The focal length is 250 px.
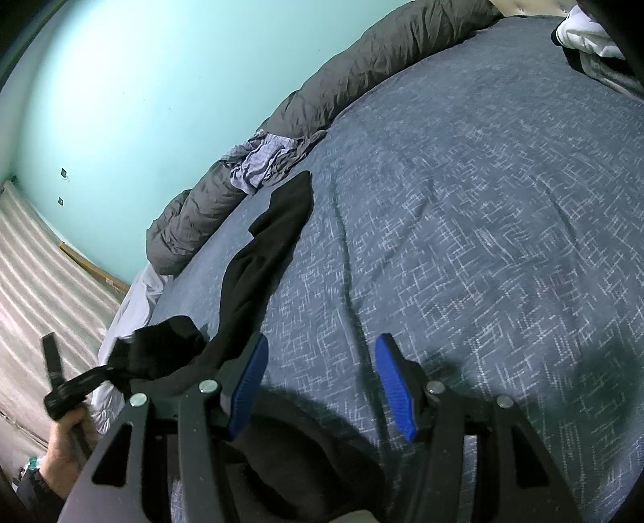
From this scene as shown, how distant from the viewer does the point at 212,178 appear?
0.80 metres

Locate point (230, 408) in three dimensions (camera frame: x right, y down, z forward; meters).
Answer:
(-0.031, 0.045, 0.069)

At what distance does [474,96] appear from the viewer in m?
0.25

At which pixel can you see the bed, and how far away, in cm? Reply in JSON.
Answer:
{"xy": [483, 241], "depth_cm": 15.1}

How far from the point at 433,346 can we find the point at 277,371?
0.499ft

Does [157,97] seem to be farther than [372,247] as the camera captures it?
Yes

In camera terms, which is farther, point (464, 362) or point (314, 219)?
point (314, 219)

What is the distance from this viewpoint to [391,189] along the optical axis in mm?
264

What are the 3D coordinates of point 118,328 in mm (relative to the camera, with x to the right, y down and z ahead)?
(-1087, 288, 945)

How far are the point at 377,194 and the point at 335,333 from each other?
17.1cm

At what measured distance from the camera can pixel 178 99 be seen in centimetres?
80.1

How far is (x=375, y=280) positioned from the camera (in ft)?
0.68

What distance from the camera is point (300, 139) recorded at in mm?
681

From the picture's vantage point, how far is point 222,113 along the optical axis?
2.925ft

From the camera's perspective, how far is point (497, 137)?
183 mm

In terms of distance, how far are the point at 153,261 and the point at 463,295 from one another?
1137 mm

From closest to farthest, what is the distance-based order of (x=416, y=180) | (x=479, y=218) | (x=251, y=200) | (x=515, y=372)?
(x=515, y=372), (x=479, y=218), (x=416, y=180), (x=251, y=200)

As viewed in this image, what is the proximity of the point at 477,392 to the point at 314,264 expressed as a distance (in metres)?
0.22
